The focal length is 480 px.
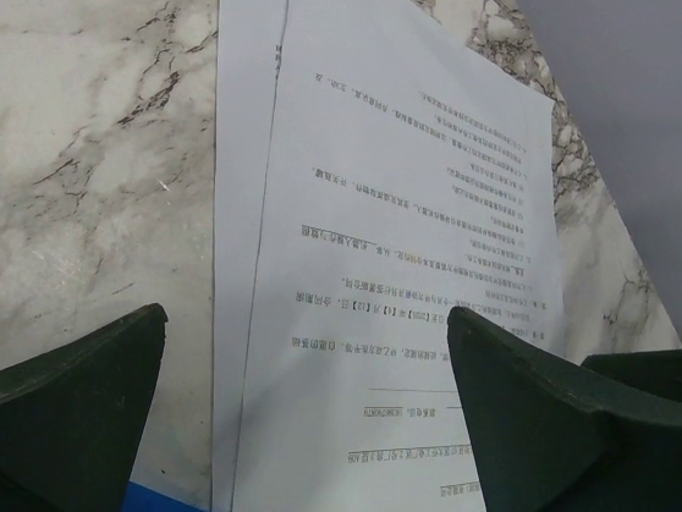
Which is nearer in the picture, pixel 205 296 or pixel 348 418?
pixel 205 296

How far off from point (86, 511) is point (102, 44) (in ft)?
0.45

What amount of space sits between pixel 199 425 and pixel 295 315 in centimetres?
5.2

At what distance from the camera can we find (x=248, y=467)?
164mm

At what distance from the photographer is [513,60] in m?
0.32

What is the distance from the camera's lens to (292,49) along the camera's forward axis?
0.20 meters

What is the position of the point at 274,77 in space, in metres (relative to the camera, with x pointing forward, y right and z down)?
(0.194, -0.027, -0.073)

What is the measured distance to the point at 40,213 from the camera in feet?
0.45

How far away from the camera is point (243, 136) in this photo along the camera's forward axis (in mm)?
181

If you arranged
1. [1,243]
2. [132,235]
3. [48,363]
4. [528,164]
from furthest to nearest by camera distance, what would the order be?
[528,164] > [132,235] > [1,243] > [48,363]

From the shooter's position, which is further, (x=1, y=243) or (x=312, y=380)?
(x=312, y=380)

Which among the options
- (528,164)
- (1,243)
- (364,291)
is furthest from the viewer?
(528,164)

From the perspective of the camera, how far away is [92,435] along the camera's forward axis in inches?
4.01

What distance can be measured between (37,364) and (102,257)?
0.185ft

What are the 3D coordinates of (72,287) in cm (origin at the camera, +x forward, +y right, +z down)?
(13.9, -8.0, 0.9)

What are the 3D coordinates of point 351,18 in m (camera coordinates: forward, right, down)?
(0.227, 0.005, -0.113)

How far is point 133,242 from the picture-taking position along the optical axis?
15.2 centimetres

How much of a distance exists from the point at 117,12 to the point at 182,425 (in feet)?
0.46

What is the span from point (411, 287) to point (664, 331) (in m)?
0.31

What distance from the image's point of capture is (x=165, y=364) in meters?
0.15

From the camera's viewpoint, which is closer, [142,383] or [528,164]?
[142,383]

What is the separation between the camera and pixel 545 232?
12.14 inches

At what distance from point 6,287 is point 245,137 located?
0.09m
